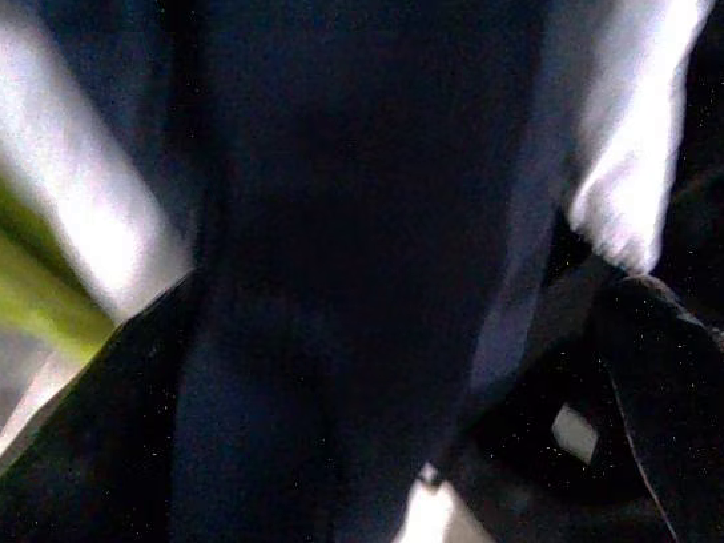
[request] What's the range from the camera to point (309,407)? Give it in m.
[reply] ~0.075 m
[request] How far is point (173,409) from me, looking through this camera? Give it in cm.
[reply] ~7.6 cm
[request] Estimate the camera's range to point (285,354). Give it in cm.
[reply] ~7.7 cm
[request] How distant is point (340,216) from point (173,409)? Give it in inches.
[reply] ~1.4 in
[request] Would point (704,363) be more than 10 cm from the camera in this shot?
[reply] no
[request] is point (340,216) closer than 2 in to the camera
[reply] no
